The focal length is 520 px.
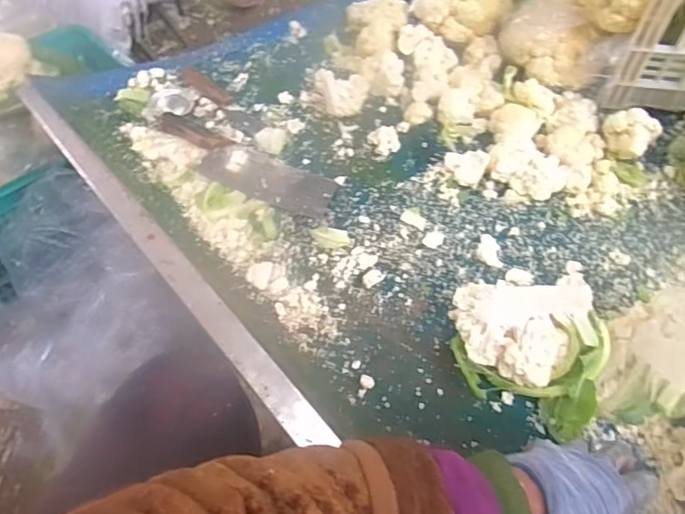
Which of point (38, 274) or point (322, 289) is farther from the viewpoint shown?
point (38, 274)

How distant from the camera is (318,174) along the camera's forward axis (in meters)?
0.686

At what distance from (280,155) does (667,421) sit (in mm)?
546

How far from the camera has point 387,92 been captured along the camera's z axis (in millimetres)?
784

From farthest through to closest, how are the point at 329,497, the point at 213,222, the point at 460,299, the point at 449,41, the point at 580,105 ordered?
the point at 449,41, the point at 580,105, the point at 213,222, the point at 460,299, the point at 329,497

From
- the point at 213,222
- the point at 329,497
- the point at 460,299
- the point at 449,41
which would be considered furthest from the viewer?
the point at 449,41

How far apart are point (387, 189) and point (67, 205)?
0.481 metres

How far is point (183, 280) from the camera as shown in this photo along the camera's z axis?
1.809 ft

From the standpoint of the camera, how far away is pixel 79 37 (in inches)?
39.32

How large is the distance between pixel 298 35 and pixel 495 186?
0.454 metres

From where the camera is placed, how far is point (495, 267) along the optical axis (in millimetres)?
617

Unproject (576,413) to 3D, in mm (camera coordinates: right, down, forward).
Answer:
(225, 150, 502)

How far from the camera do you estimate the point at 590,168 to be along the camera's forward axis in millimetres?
708

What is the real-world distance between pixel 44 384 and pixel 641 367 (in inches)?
29.59

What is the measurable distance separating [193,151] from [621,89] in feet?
2.082

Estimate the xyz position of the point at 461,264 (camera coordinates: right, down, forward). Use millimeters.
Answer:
(143, 8, 621)

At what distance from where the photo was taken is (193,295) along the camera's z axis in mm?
539

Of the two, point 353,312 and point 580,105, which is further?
point 580,105

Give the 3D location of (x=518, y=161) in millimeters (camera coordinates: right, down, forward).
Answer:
(234, -127, 675)

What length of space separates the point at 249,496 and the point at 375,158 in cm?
50.9

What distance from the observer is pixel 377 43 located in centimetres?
82.4

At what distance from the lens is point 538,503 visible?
1.180ft
